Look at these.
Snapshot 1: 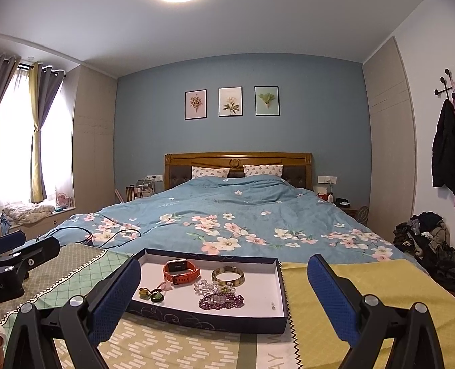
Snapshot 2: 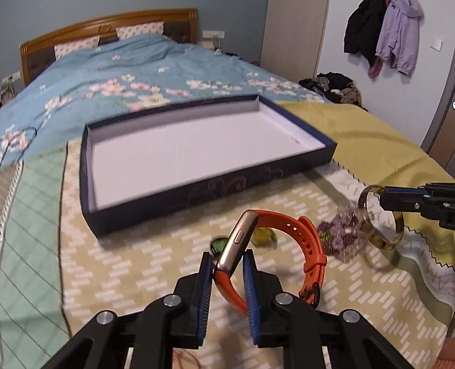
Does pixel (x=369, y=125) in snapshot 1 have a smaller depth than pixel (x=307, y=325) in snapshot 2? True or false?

False

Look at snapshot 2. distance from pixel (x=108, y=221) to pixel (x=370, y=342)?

0.6 feet

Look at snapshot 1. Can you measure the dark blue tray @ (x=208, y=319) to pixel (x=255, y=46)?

9.0 feet

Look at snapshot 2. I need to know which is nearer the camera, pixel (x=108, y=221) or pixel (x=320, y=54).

Pixel (x=108, y=221)

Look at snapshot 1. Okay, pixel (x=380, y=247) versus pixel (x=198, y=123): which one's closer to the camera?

Pixel (x=380, y=247)

